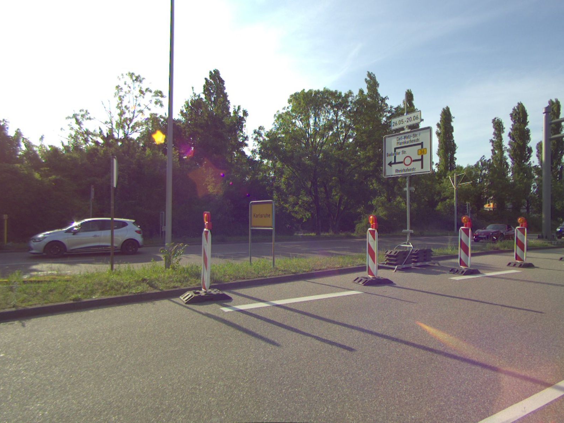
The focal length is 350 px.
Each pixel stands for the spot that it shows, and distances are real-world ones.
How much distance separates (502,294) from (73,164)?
2338 cm

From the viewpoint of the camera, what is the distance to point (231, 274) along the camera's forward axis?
7551mm

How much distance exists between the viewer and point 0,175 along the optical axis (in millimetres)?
16516

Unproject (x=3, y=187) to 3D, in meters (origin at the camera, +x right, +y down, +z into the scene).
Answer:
(-13.27, -1.13, 16.34)

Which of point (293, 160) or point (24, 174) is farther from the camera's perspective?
point (293, 160)

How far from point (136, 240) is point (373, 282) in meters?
10.3

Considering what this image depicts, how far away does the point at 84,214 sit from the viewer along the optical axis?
61.1ft

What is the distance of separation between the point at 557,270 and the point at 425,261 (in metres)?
3.28

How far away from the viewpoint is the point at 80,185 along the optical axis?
67.1 ft

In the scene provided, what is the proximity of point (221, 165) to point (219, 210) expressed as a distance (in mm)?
8504

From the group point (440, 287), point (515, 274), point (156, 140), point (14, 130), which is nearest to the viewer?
point (440, 287)

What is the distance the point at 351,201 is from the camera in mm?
30150

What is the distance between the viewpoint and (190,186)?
24743 millimetres

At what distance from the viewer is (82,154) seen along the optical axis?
22726 mm

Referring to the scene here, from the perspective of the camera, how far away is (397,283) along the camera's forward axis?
747 cm

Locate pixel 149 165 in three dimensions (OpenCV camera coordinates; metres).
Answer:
(-8.64, -2.90, 22.60)

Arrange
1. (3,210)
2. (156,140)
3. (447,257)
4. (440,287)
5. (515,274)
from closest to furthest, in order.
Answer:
(440,287)
(515,274)
(447,257)
(3,210)
(156,140)

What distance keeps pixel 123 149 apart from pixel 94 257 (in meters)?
14.0

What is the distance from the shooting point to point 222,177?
1078 inches

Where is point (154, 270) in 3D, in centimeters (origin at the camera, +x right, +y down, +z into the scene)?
(-298, 134, 804)

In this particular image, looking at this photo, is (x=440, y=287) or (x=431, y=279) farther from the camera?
(x=431, y=279)

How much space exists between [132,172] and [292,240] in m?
11.0

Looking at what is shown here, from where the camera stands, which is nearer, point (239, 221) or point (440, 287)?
point (440, 287)
